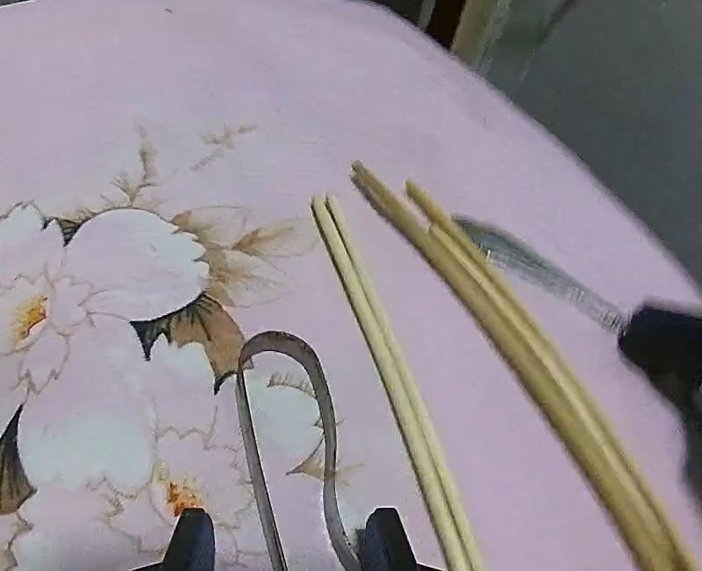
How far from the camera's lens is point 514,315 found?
0.593ft

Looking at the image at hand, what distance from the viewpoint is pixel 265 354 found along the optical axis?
0.156 metres

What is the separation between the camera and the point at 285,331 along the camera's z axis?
0.536ft

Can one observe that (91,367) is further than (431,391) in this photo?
No

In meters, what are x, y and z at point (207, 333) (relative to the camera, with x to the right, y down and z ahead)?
(-0.042, 0.014, 0.155)

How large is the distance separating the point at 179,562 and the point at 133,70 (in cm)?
24.2

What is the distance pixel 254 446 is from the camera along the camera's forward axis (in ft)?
0.440

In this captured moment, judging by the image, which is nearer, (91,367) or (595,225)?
(91,367)

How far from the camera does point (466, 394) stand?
163 mm

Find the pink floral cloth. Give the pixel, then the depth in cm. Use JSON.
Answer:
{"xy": [192, 85], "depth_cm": 24.5}

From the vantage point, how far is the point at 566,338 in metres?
0.188

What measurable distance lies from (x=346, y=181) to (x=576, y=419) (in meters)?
0.126

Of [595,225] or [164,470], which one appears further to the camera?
[595,225]

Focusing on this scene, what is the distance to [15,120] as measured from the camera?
0.204 metres

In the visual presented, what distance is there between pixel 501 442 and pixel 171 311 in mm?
107

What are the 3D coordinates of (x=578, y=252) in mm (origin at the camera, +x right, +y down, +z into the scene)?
(102, -18, 227)

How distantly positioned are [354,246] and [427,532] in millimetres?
102

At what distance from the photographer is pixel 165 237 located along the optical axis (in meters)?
0.175
